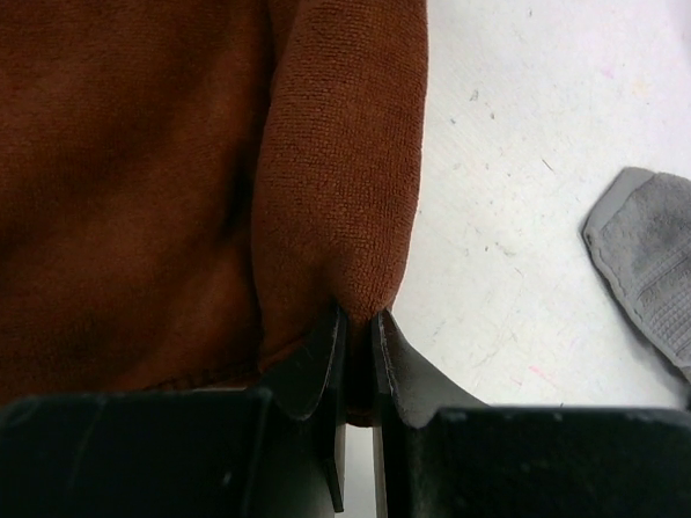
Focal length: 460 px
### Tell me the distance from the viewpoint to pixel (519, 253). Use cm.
Approximately 24.4 centimeters.

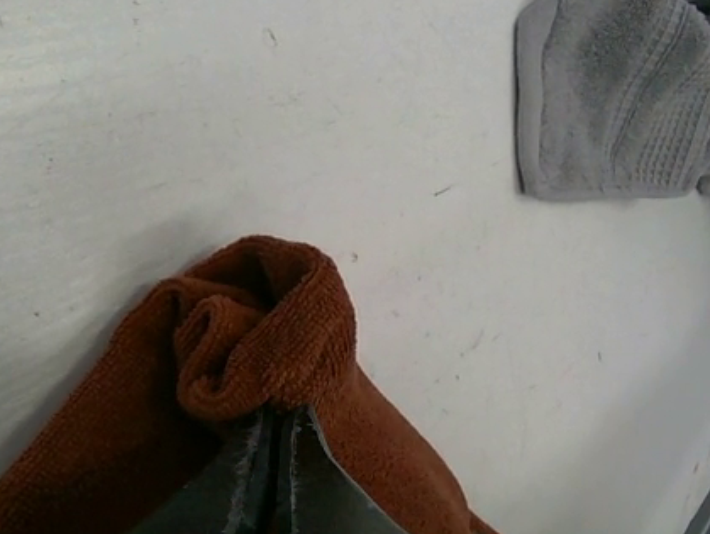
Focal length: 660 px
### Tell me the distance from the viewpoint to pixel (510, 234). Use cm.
Approximately 26.2 centimeters.

